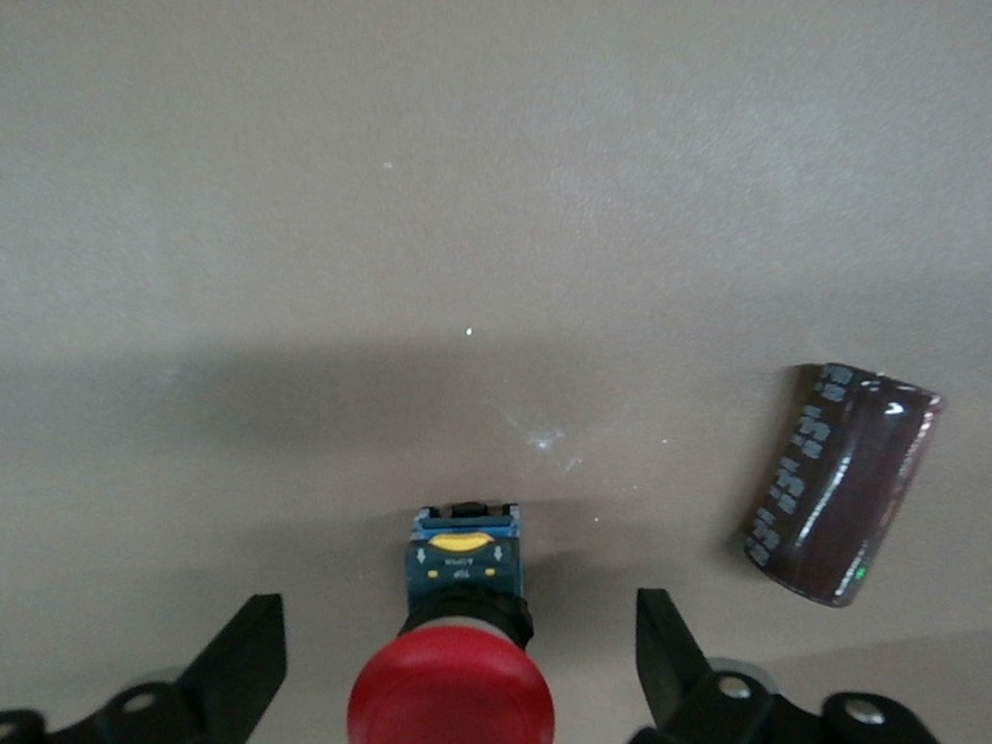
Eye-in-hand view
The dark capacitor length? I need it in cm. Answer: 6.3cm
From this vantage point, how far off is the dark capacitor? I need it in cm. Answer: 16.1cm
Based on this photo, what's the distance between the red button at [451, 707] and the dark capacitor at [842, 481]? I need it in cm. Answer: 11.9cm
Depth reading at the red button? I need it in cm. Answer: 10.7cm
